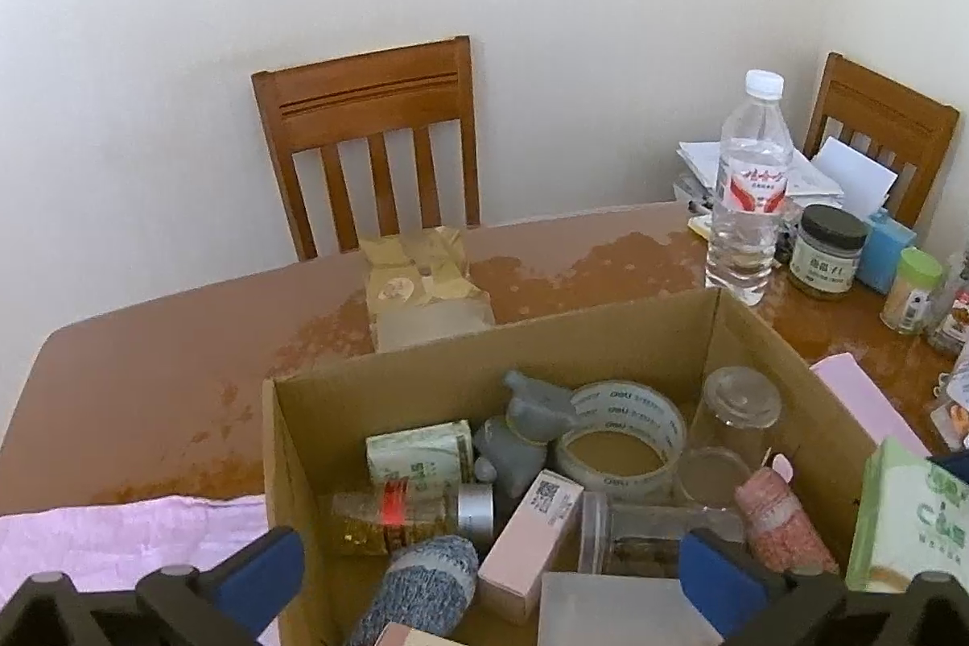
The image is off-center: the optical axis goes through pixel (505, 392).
What are the coordinates, in mm, of the grey sock in a camera-centered frame with axes x forward, y left, z up?

[266, 32, -93]

Identify the green tissue pack and give its position relative to the camera as x, y, z in mm, using the axes x forward, y left, z up.

[136, -117, -38]

Tell me the x, y and z of the tape roll as seen from the camera, in mm, with x forward, y left, z up.

[412, -89, -31]

